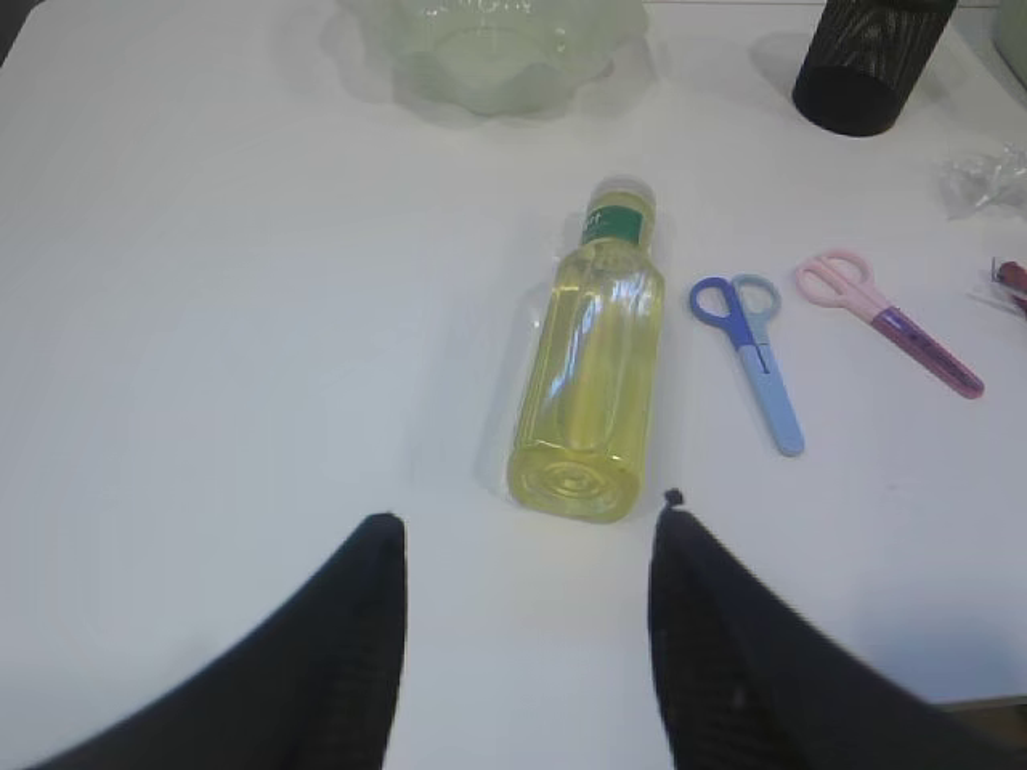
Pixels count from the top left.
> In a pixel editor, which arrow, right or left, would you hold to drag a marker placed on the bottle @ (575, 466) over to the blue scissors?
right
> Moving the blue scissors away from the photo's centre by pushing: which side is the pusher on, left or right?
left
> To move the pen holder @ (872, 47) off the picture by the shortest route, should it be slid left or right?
right
